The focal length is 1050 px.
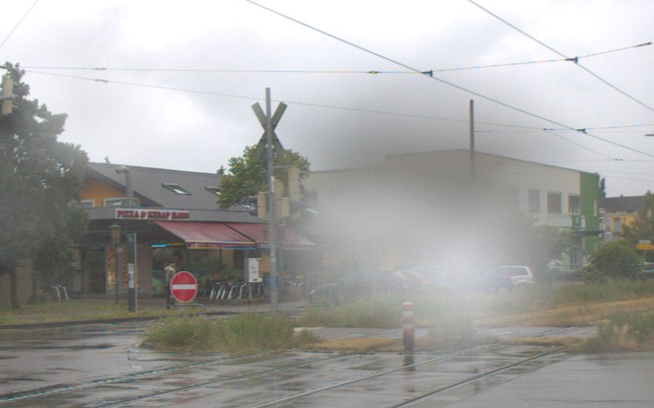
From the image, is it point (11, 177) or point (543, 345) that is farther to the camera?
point (11, 177)

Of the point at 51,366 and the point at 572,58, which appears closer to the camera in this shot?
the point at 51,366

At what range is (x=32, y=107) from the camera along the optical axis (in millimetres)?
39156

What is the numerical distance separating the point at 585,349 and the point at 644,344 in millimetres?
978

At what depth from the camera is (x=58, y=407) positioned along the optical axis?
11431 mm

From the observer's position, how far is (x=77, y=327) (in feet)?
104

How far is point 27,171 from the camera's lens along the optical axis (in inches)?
1489

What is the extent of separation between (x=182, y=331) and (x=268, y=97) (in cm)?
621

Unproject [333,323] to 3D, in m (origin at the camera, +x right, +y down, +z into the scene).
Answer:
(0.15, 2.72, 25.08)

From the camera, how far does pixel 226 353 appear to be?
18.4 meters

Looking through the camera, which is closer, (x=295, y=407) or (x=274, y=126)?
(x=295, y=407)

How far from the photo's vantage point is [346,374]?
14.5 metres

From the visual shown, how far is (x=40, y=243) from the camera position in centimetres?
3747

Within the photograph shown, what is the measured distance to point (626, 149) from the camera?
18848 millimetres

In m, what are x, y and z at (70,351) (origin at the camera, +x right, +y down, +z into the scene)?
(-4.54, 2.49, 18.36)

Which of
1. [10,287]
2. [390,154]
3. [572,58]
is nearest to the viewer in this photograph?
[572,58]

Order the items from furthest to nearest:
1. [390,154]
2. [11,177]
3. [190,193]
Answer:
[390,154] → [11,177] → [190,193]

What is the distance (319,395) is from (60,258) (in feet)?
92.9

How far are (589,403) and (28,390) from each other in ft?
23.2

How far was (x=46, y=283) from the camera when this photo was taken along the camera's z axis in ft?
136

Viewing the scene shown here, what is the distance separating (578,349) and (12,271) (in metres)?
27.0

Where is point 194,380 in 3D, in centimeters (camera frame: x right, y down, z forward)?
(-261, 332, 2057)

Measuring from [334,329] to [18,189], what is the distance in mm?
18089
